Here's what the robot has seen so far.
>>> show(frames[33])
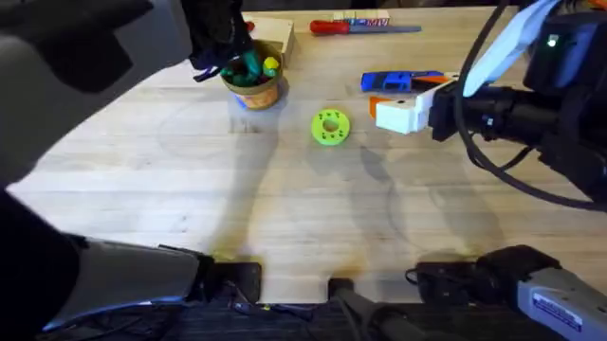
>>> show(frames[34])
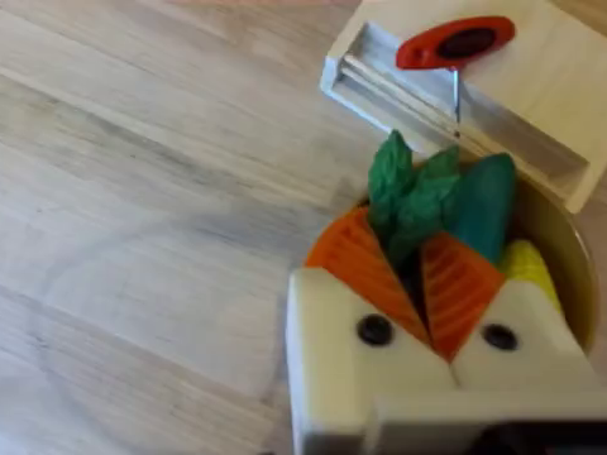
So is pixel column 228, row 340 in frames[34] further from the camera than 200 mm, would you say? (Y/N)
Y
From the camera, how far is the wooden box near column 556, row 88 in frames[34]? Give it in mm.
329 mm
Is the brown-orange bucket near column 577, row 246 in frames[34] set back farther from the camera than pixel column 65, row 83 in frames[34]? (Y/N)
N
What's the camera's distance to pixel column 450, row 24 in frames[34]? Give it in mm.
325 mm
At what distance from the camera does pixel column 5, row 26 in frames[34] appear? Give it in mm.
366 mm
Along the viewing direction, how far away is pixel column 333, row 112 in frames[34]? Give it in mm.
369 mm
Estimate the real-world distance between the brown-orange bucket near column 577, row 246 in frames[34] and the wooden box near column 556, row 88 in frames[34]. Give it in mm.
126 mm
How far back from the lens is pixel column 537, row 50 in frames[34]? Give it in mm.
336 mm
